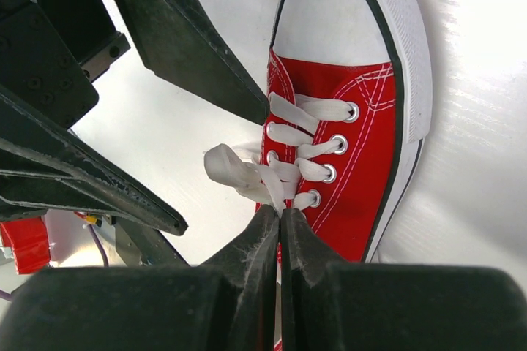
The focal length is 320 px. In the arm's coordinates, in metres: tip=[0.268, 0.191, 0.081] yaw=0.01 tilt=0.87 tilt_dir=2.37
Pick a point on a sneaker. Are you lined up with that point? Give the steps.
Sneaker: at (331, 167)
Spot straight below the gripper: (311, 197)
Offset right in the image ≈ 0.009 m
Offset up in the image ≈ 0.017 m
Image right, in the arm's axes = (cos(yaw), sin(yaw)) = (cos(0.01), sin(0.01)) = (1.000, 0.010)
Image up, in the arm's axes = (-sin(yaw), cos(yaw)) = (-0.010, 1.000)
Move = offset right × image right + offset up × image up = 0.009 × (1.000, 0.010) + 0.017 × (-0.010, 1.000) = (0.009, 0.017) m
Goal = tip + move = (0.268, 0.191) + (0.009, 0.017) = (0.277, 0.208) m
Distance to move = √(0.009² + 0.017²) = 0.019 m
Lined up (within 0.02 m)? 0.019 < 0.02, so yes
